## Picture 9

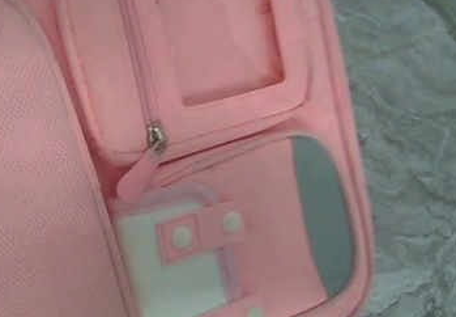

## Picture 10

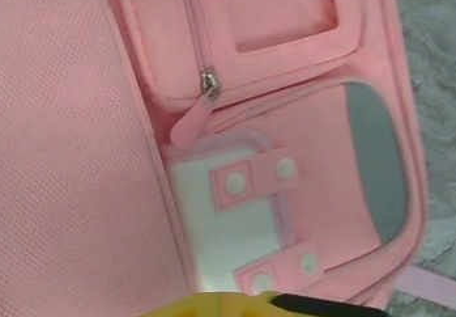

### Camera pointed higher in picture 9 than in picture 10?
yes

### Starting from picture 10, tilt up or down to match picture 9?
up

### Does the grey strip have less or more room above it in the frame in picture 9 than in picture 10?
more

